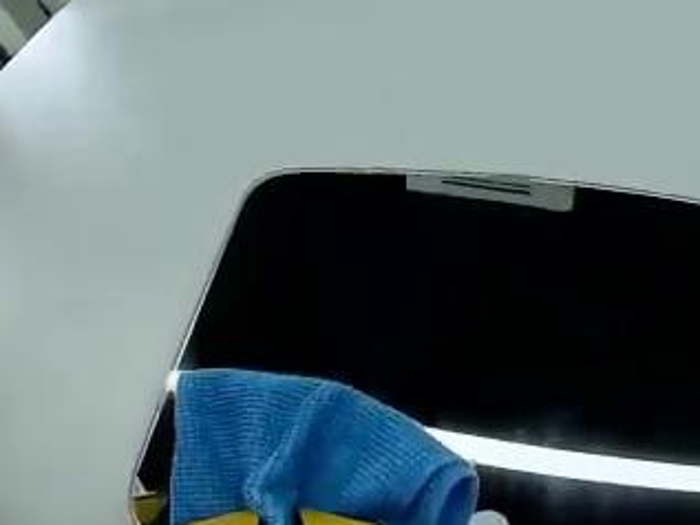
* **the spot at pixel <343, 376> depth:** 0.149 meters
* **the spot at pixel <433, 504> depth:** 0.105 meters
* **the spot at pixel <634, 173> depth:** 0.171 meters
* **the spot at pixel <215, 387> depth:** 0.120 meters
